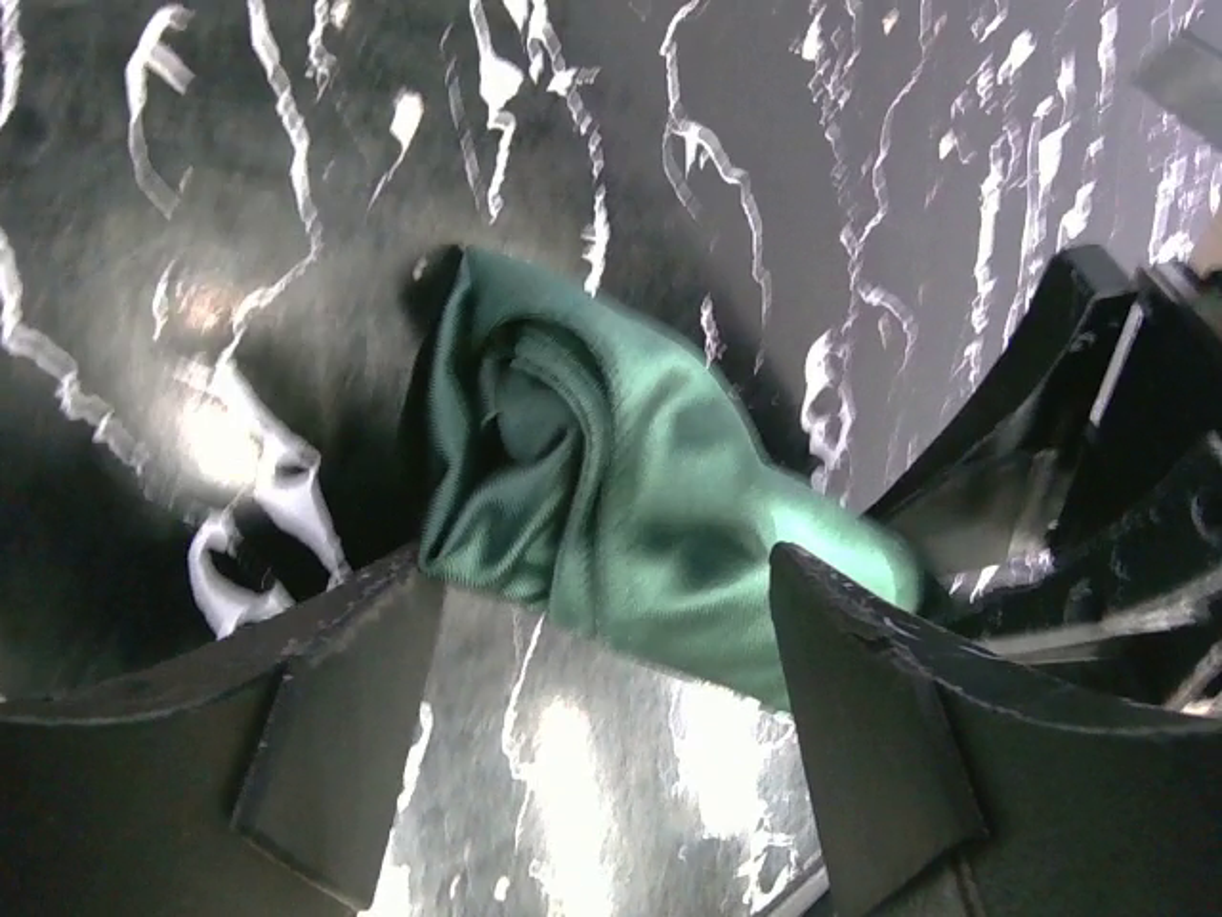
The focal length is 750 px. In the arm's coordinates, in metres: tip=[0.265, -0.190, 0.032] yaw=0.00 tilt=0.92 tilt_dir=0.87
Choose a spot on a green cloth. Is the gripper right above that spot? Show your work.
Green cloth: pixel (608, 495)
Going straight down, the gripper lands at: (604, 562)
Error right in the picture ≈ 0.000 m
Error up in the picture ≈ 0.014 m
Picture right, in the arm's axes = (cos(yaw), sin(yaw)) = (cos(0.00), sin(0.00)) = (1.000, 0.000)
Picture up, in the arm's axes = (-sin(yaw), cos(yaw)) = (0.000, 1.000)
Move = error right × picture right + error up × picture up = 0.000 × (1.000, 0.000) + 0.014 × (0.000, 1.000) = (0.000, 0.014) m
Target = tip + move = (0.265, -0.190) + (0.000, 0.014) = (0.265, -0.176) m
Distance to move = √(0.000² + 0.014²) = 0.014 m
Lined up (within 0.02 m)? 0.014 < 0.02, so yes
